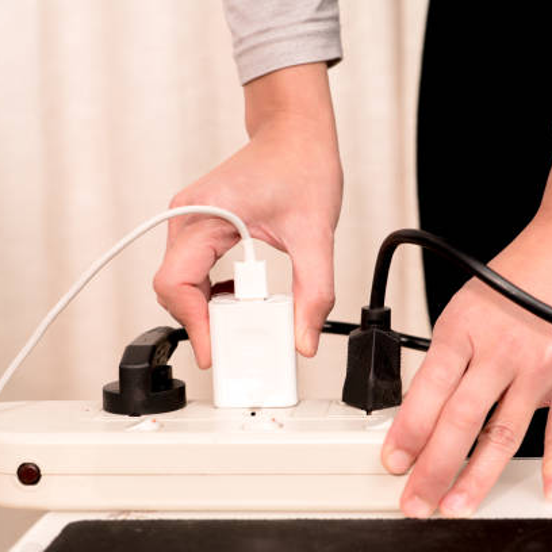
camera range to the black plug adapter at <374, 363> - 56.7 centimeters
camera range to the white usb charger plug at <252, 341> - 57.5 centimeters
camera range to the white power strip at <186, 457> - 53.4 centimeters
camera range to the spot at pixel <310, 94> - 70.1 centimeters
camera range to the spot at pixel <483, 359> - 54.9 centimeters
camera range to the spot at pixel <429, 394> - 54.6 centimeters
